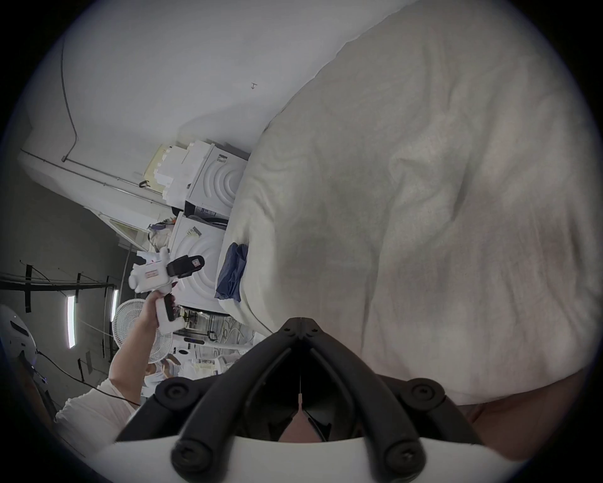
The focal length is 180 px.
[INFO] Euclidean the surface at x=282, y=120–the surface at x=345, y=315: 89.8cm
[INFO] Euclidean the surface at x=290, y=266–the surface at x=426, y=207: 24.3cm
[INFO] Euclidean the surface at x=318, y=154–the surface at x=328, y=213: 16.1cm
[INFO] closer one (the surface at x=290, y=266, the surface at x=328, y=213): The surface at x=328, y=213
